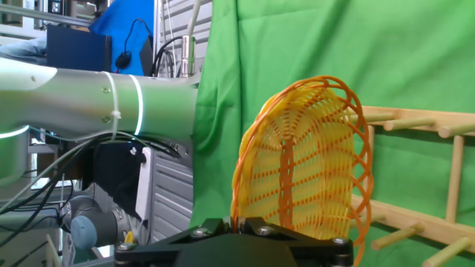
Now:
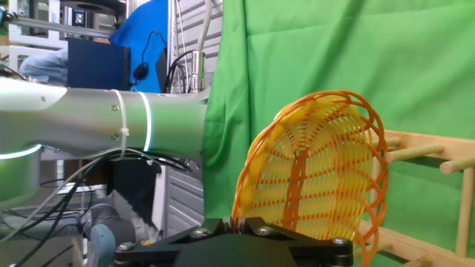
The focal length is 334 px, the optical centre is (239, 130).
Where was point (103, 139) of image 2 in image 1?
[94, 121]
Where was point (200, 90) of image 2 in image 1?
[190, 75]
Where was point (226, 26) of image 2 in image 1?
[217, 11]
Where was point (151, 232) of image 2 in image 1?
[134, 223]
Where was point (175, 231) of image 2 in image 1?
[162, 220]
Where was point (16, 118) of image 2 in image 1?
[5, 97]
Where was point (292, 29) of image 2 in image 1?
[285, 12]
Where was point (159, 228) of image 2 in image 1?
[143, 218]
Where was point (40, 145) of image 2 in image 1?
[28, 127]
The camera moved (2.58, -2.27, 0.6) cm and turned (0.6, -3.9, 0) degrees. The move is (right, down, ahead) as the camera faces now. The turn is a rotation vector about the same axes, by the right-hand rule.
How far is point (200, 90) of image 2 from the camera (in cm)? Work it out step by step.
Same point in image 1: (190, 75)
Lens distortion: small
Corrected for the turn = (190, 75) rotated by (-0.6, 3.9, 0) degrees = (213, 79)
Parallax in x = 213 − 200 = 13 px
Pixels from centre = 213 − 239 = -26 px
Depth = (focal length × move right − pixels from centre × move ahead) ÷ parallax = (334 × 2.58 − (-26) × 0.6) ÷ 13 = (861.72 − (-15.6)) ÷ 13 = 877.32 ÷ 13 = 67.5 cm
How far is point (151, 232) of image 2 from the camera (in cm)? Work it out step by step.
Same point in image 1: (134, 223)
Lens distortion: small
Corrected for the turn = (134, 223) rotated by (-0.6, 3.9, 0) degrees = (158, 225)
Parallax in x = 158 − 151 = 7 px, too small to triangulate
Depth ≈ 117.5 cm
